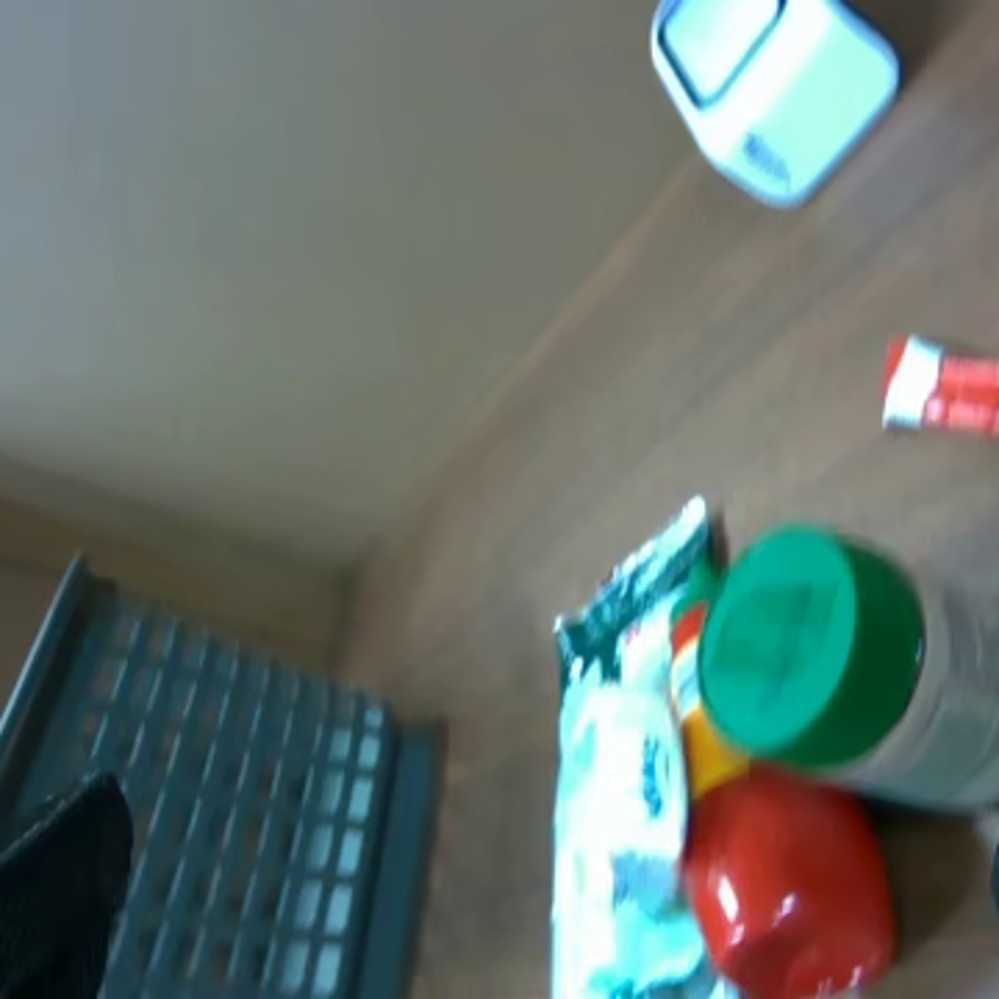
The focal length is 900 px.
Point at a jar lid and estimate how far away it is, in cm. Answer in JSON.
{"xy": [814, 622], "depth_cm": 23.5}
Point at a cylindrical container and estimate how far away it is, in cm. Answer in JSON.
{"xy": [878, 675], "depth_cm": 22.3}
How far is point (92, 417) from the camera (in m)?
0.943
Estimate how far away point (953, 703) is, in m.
0.232
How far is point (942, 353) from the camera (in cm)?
33.1
